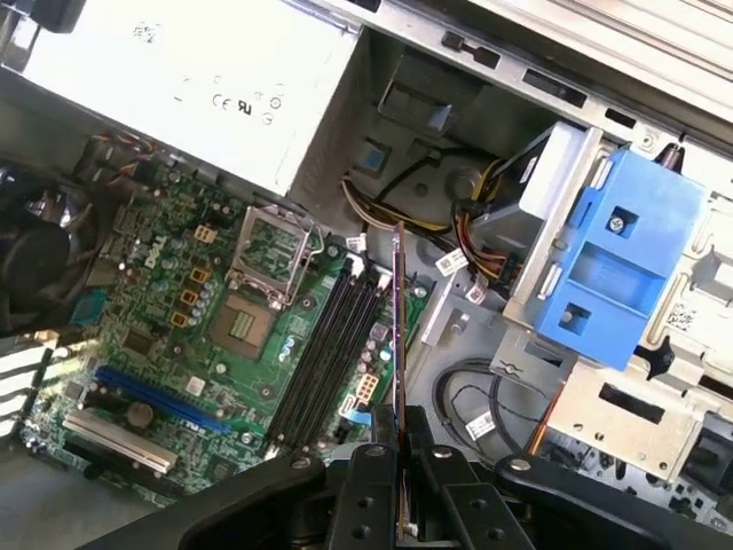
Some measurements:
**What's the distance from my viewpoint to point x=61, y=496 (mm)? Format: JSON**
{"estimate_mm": 324}

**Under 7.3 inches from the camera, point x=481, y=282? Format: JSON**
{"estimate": false}

